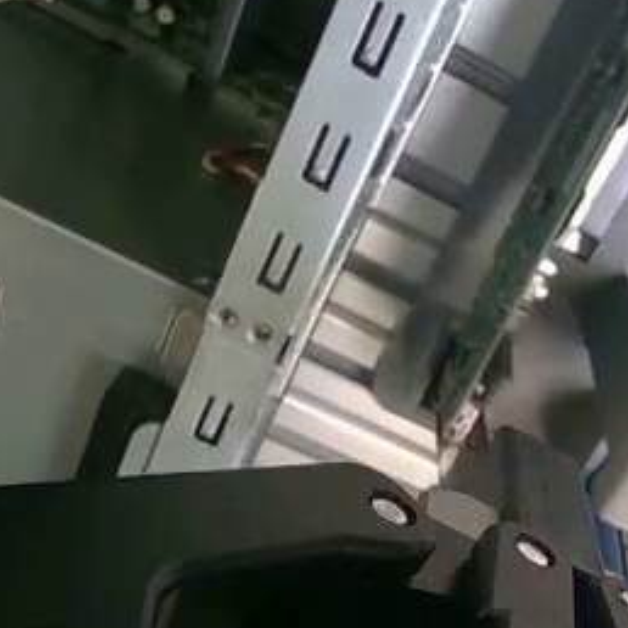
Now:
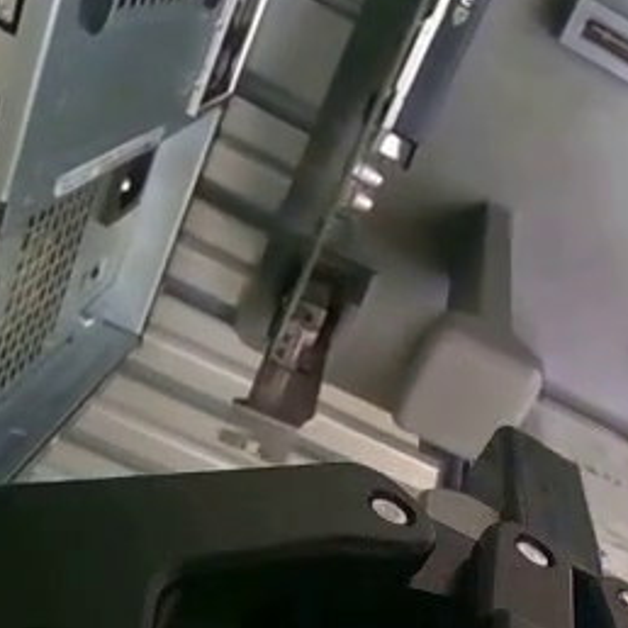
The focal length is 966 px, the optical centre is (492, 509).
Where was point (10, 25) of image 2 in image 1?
[325, 183]
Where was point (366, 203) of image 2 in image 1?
[543, 292]
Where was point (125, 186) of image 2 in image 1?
hidden
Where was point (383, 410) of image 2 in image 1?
hidden
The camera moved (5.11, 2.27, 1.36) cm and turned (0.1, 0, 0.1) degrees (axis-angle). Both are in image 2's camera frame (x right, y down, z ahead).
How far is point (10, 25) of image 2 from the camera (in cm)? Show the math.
In image 1: (325, 183)
Lens distortion: too large to triangulate
Depth by eye ≈ 16.1 cm
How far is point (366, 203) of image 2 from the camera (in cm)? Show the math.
In image 1: (543, 292)
Lens distortion: small
Corrected for the turn = (543, 292) rotated by (-0.1, 0, -0.1) degrees = (543, 294)
Shift in x = 543 − 366 = 177 px
Pixels from centre = 543 − 492 = 51 px
Depth = (focal length × move right − pixels from centre × move ahead) / shift = (966 × 5.11 − 51 × 1.36) / 177 = (4936.26 − 69.36) / 177 = 4866.9 / 177 = 27.5 cm
